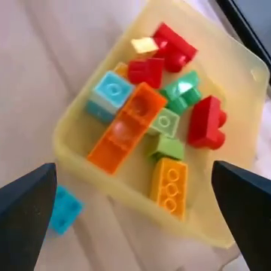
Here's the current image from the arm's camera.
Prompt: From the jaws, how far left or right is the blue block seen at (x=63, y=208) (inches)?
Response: 2.3 in left.

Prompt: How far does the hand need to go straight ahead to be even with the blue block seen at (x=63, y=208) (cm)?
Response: 8.4 cm.

